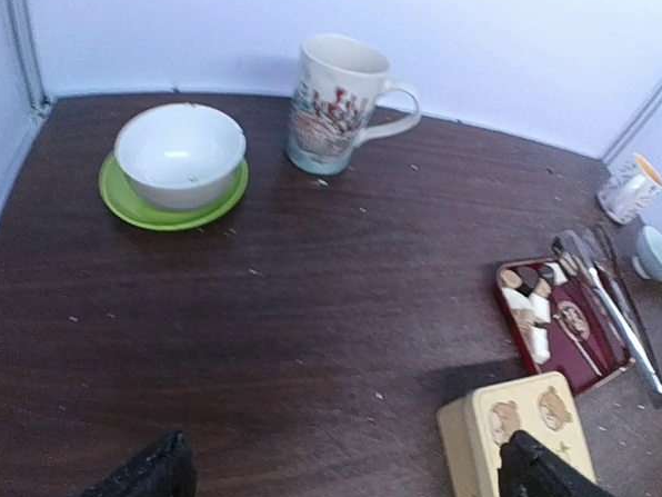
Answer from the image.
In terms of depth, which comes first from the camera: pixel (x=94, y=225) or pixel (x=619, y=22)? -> Pixel (x=94, y=225).
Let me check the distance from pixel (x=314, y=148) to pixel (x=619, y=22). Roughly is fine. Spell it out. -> Six hundred thirty-four millimetres.
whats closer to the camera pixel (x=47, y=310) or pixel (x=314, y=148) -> Pixel (x=47, y=310).
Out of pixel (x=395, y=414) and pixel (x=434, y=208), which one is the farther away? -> Pixel (x=434, y=208).
